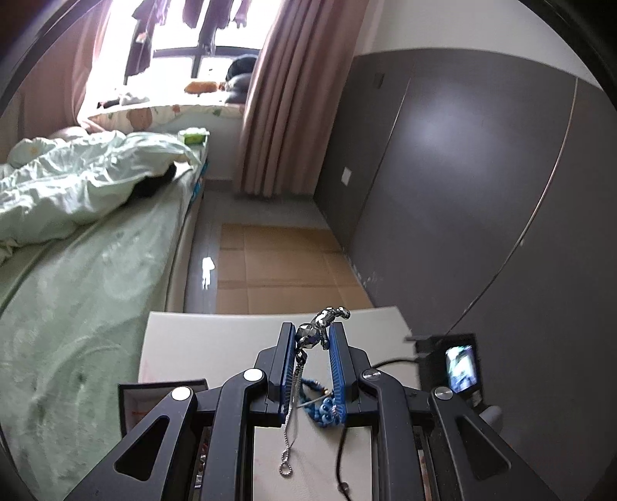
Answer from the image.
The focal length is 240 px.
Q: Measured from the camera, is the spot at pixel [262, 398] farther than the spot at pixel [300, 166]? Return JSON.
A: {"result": false}
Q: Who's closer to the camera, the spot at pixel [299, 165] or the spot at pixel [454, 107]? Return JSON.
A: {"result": "spot at pixel [454, 107]"}
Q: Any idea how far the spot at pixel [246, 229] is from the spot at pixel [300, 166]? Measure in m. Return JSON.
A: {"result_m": 0.59}
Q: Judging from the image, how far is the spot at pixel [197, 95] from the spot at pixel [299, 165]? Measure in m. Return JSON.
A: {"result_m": 1.13}
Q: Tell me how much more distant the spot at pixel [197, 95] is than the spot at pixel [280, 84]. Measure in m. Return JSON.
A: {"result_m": 0.34}
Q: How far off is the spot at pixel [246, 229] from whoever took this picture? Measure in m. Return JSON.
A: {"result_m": 1.29}
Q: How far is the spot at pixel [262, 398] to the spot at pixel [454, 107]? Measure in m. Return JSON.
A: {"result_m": 0.92}
